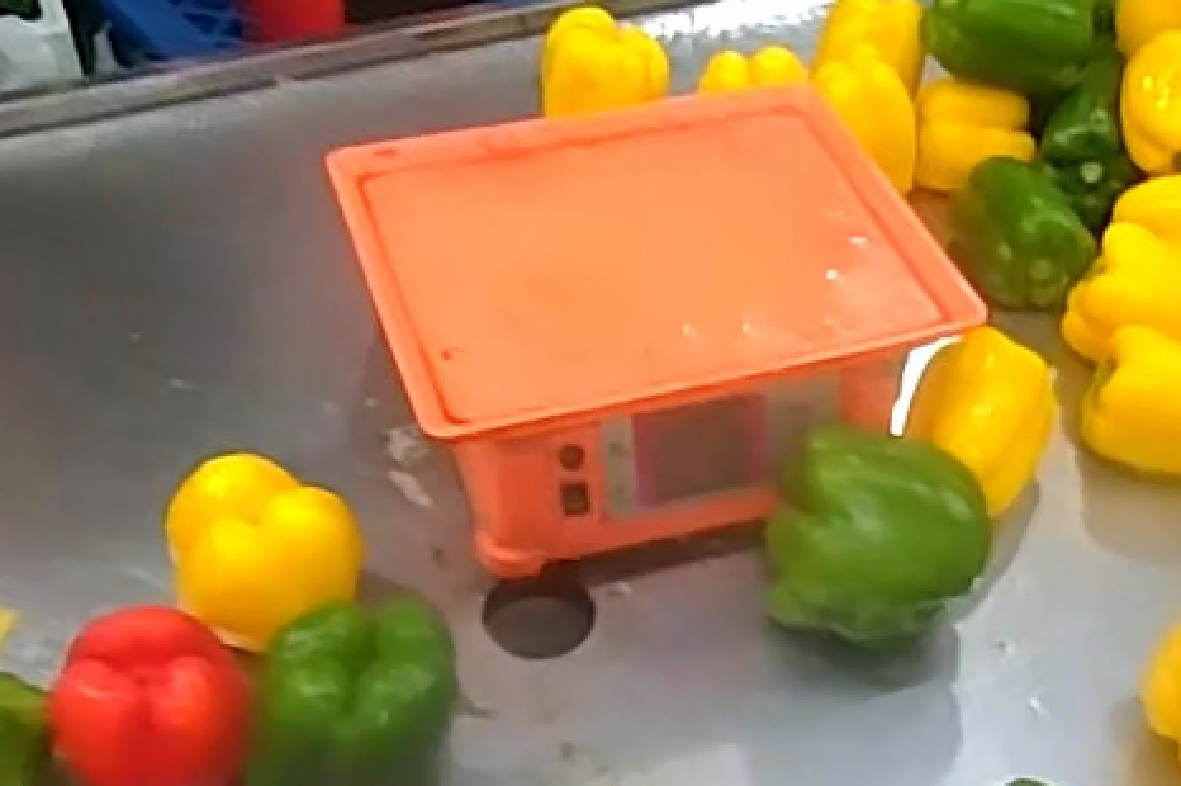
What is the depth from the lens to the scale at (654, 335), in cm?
80.9
